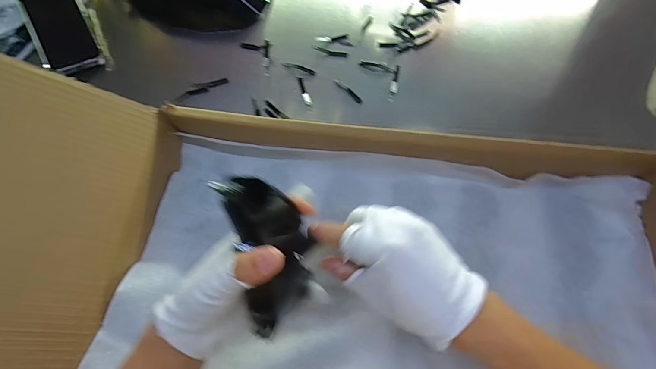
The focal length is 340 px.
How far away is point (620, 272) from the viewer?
1.294ft

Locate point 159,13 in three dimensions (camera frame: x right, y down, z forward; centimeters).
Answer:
(-26.8, -27.3, 54.5)

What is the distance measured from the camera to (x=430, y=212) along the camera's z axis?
16.68 inches

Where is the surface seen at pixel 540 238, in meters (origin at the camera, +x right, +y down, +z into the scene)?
(0.263, 0.066, 0.422)

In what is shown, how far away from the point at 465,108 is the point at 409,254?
1.054 feet

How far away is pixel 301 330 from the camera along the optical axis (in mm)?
368

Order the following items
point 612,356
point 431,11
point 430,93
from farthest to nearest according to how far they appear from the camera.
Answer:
point 431,11 → point 430,93 → point 612,356

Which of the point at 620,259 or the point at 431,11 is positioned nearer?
the point at 620,259

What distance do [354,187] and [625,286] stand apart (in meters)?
0.330

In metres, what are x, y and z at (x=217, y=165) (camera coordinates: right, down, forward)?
(-0.151, -0.026, 0.466)

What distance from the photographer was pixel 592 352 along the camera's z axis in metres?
0.374

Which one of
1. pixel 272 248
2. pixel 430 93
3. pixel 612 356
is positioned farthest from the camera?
pixel 430 93

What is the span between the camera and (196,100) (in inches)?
18.89

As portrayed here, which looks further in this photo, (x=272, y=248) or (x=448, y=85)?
(x=448, y=85)

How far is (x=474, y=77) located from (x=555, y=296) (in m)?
0.305

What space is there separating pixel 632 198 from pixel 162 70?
821 millimetres

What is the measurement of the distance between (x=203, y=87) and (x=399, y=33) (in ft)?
0.995

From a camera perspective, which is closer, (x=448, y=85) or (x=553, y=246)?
(x=553, y=246)

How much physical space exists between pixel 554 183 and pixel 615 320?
0.166m

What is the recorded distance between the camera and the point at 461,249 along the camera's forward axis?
1.336 ft

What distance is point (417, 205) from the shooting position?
0.431 metres

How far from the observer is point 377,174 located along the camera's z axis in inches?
18.07

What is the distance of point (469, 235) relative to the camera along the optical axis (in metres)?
0.414
